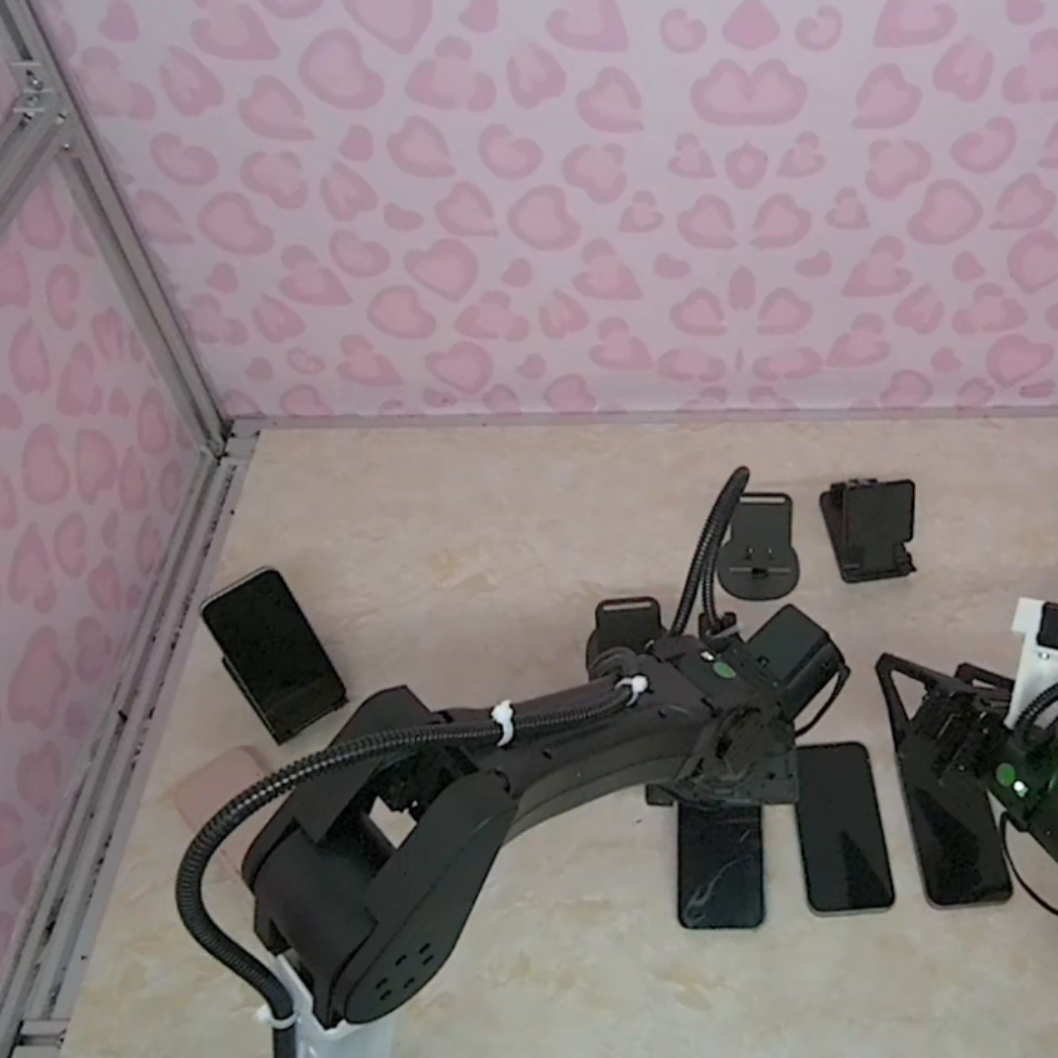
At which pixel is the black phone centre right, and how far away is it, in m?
(842, 820), 0.929 m
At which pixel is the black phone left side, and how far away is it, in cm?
(270, 655), 92.3 cm
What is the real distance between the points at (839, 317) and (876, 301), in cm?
4.1
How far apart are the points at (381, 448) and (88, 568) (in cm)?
31.3
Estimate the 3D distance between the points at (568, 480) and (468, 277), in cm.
23.1
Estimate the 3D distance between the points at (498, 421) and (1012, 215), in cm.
58.7
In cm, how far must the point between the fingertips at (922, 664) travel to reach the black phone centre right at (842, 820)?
16.6
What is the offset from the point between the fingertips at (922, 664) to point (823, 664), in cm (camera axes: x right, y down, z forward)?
-8.8, -1.3, -9.5
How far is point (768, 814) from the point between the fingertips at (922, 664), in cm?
18.6
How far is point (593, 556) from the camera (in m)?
1.112
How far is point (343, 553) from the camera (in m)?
1.111
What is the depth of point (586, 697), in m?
0.597
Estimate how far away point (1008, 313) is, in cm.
117.3
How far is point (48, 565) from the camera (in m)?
0.975
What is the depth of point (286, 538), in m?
1.128
